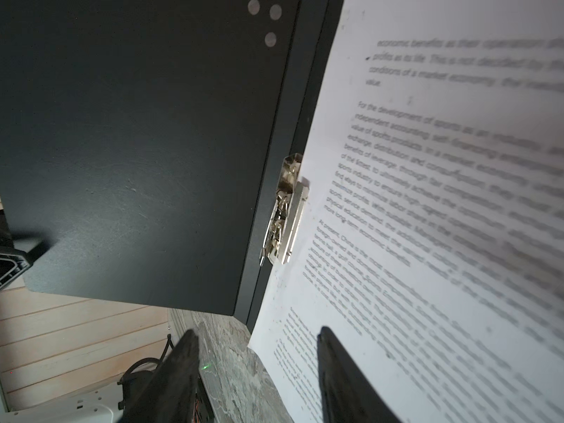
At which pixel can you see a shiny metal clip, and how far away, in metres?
[285,209], 0.194 metres

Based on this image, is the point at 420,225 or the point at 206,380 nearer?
the point at 420,225

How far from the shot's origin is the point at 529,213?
0.094m

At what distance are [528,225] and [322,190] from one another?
0.312 feet

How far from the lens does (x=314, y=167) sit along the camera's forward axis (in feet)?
0.558

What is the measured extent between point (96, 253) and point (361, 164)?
240 millimetres

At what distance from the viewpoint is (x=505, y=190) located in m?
0.098

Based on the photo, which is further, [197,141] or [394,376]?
[197,141]

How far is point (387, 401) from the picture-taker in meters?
0.144

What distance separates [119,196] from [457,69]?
0.228 meters

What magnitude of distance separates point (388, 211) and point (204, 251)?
167mm

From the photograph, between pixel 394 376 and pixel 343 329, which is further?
pixel 343 329

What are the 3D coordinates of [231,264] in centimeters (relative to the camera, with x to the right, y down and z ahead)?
(-5.4, 5.2, 24.2)

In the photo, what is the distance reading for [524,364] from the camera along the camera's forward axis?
99 millimetres

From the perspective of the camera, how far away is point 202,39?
0.484 ft

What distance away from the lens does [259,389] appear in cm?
27.4

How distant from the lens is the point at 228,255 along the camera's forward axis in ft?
0.771

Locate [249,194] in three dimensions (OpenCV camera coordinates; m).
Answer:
(-0.030, -0.014, 0.207)
